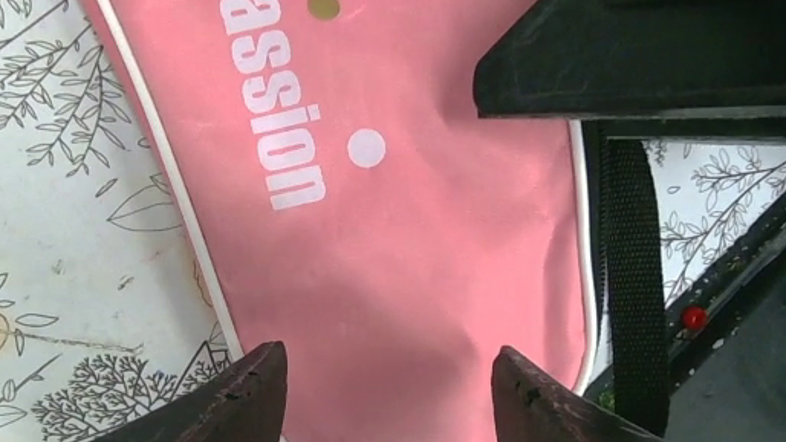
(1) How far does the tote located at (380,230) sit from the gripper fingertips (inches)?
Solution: About 1.4 inches.
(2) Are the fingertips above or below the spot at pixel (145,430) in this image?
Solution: Above.
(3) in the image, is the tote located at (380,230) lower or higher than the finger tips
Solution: Higher.
